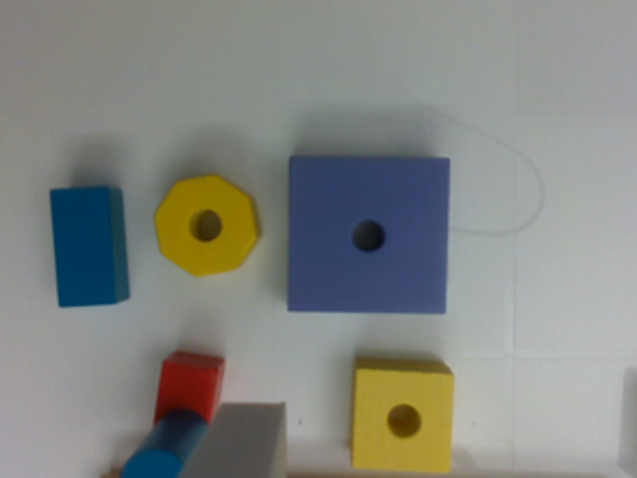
- The spot at (83, 326) and the spot at (70, 198): which one is nearer to the camera? Answer in JSON.
- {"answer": "spot at (83, 326)"}
- The spot at (116, 324) and the spot at (140, 250): which one is nearer to the camera? Answer in JSON.
- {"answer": "spot at (116, 324)"}
- depth of the spot at (27, 101)
In cm, please. Answer in JSON.
- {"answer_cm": 36.3}
- Tell me the distance from the viewpoint to the spot at (379, 259). In cm, please. Answer in JSON.
- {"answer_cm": 33.4}
- The spot at (181, 68) — depth, in cm? Answer in JSON.
- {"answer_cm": 36.1}
- how far is the spot at (83, 326) from the spot at (181, 68) in real life
In cm, please. Answer in JSON.
- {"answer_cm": 32.4}
